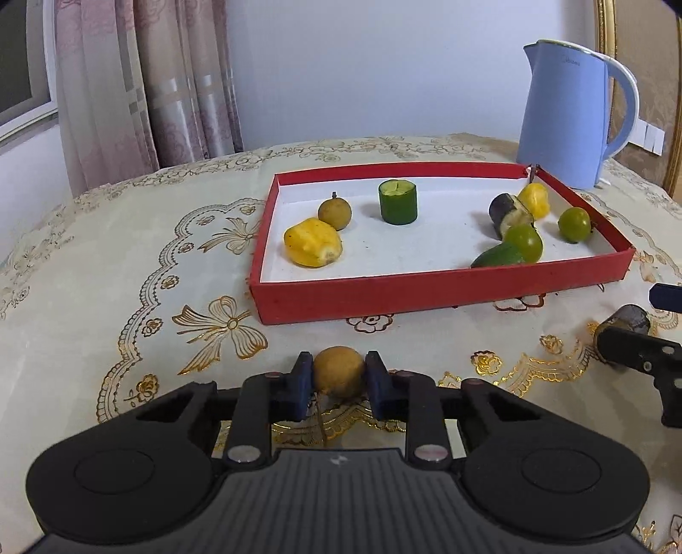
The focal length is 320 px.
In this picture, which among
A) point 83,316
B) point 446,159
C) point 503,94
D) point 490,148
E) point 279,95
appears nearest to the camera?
point 83,316

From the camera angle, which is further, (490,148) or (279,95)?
(279,95)

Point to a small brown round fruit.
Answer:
(339,375)

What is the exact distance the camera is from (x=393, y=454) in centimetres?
6.0

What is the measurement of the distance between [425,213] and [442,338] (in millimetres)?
155

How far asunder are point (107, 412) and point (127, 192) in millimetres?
418

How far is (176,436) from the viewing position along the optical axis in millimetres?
62

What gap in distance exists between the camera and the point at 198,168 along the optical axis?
474 mm

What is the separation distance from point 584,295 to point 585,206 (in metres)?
0.120

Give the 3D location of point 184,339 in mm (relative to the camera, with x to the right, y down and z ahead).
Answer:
(-104, 37, 195)

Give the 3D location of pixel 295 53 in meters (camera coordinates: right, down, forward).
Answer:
(-0.160, -0.838, 0.938)

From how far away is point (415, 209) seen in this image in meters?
0.279

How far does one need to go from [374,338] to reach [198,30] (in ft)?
3.534

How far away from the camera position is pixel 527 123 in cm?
40.5

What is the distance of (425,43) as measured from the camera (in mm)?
823

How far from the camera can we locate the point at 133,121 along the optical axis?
617mm

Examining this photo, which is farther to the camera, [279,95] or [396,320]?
[279,95]

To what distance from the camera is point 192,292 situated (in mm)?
231

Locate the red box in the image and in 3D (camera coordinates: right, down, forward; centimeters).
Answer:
(426, 289), at (5.2, 0.4, 18.4)
